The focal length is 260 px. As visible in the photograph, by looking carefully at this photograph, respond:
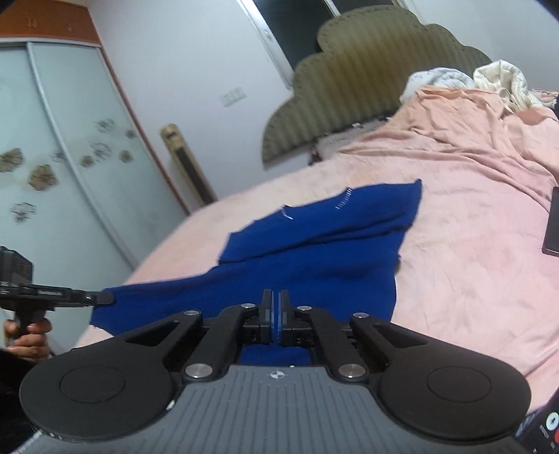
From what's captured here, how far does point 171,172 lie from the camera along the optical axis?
6.146ft

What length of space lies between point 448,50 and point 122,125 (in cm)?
247.7

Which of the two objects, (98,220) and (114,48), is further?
(114,48)

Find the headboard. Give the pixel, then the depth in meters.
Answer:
(367, 87), 1.471 meters

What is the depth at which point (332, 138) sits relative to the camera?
4.720ft

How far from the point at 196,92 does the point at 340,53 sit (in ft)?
3.40

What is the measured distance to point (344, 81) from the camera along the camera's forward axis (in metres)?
1.47

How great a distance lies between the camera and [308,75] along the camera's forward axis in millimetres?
1471

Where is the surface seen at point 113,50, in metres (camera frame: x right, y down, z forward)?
(-1.344, -1.508, 1.416)

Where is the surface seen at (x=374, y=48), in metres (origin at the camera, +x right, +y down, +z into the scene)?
(0.658, -1.245, 1.331)

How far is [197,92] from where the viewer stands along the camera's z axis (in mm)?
1608

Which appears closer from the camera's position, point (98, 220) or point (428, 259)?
point (428, 259)

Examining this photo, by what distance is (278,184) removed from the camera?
0.97 metres

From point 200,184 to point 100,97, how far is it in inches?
40.59

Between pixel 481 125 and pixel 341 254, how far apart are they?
0.57 metres

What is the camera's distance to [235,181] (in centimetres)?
188.1

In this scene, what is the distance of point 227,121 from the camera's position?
5.544 ft

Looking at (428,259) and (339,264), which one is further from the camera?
(339,264)
